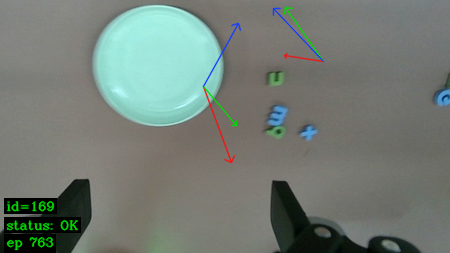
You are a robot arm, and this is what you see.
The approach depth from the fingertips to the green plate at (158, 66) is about 35.1 cm.
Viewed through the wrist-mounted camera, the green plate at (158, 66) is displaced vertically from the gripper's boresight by 5.8 cm up.
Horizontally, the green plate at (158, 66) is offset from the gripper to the left.
